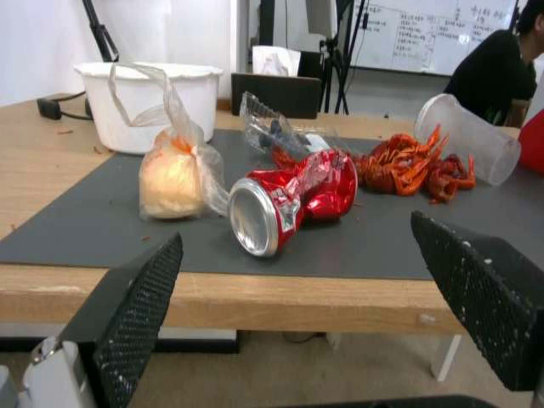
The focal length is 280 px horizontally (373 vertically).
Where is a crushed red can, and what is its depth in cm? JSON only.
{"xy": [271, 202], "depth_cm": 21.9}
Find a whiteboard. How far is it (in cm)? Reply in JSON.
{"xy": [422, 35], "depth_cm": 236.2}
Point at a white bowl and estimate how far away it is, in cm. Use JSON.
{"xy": [195, 83], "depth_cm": 40.0}
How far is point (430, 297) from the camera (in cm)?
22.3
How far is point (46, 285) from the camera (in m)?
0.204
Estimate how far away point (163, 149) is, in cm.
27.7
